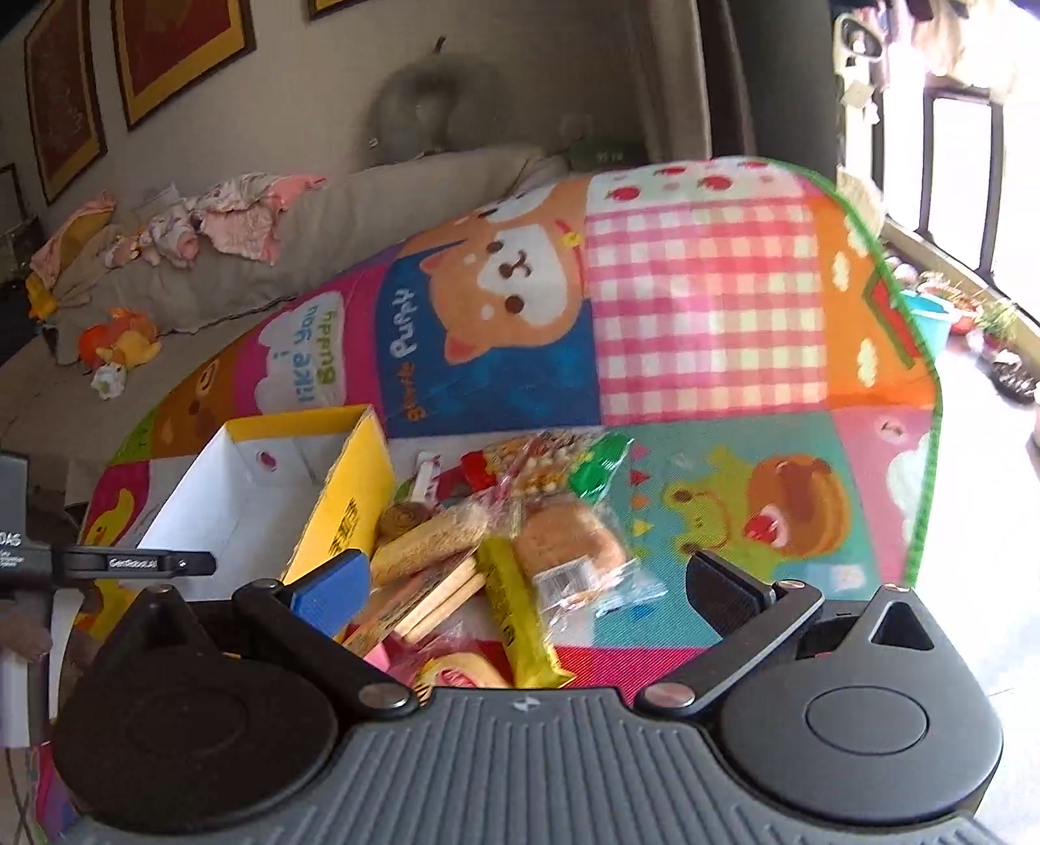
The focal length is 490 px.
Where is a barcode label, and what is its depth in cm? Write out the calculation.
Pixel: (565, 582)
Opposite edges: (537, 593), (594, 576)
Size in the image = √((594 − 537)² + (593 − 576)²) = 59 px
Actual size ≈ 3.4 cm
Depth = focal length × actual size ÷ size in the image = 490 × 3.4 ÷ 59 = 28.2 cm
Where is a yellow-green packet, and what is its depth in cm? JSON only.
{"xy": [532, 658], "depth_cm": 24.8}
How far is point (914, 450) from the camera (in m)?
0.308
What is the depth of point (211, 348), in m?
1.056
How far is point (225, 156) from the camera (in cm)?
112.0
